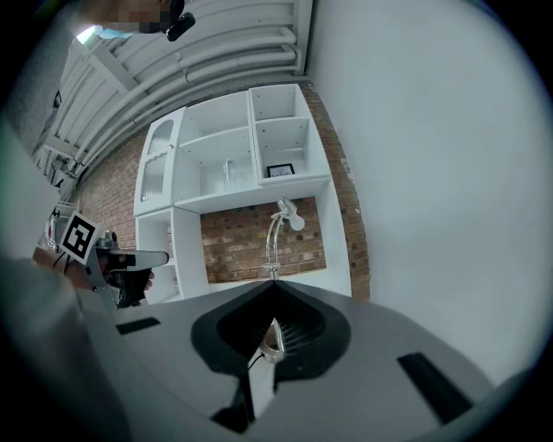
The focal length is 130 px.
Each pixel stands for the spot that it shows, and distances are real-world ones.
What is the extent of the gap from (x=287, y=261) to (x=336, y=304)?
0.720 m

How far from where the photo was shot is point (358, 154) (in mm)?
691

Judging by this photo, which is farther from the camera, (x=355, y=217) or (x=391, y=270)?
(x=355, y=217)

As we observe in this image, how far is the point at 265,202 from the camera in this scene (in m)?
0.716

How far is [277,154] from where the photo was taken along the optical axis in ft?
2.483

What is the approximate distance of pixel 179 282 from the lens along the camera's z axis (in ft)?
1.469

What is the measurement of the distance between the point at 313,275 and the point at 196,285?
0.614 m

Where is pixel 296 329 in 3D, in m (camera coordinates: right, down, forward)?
(0.013, 0.075, 0.073)

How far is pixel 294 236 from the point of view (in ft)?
2.532

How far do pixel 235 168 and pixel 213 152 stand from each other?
160 mm

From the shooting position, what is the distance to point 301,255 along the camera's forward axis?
0.759 metres

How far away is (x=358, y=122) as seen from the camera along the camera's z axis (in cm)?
59.4

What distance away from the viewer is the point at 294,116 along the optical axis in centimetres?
74.1

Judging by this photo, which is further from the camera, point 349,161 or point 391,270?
point 349,161

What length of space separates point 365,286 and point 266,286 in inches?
37.00

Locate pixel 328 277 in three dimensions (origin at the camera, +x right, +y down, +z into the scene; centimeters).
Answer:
(28.3, 32.5, 66.5)

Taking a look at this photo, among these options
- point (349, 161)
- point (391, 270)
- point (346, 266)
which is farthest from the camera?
point (349, 161)
